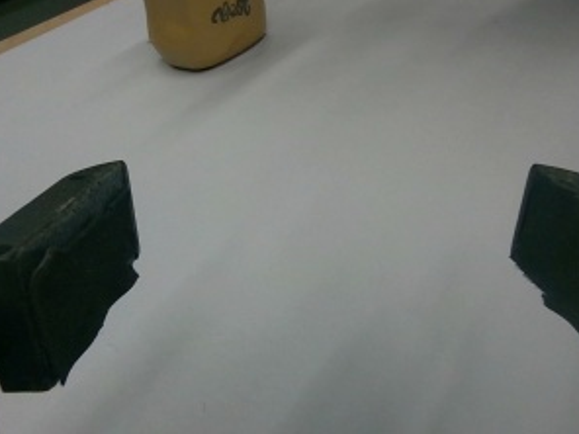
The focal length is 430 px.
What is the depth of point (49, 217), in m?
0.073
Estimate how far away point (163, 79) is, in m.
0.293
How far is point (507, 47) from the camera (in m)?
0.264
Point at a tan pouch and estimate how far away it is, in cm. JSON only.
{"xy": [204, 0], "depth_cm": 26.1}
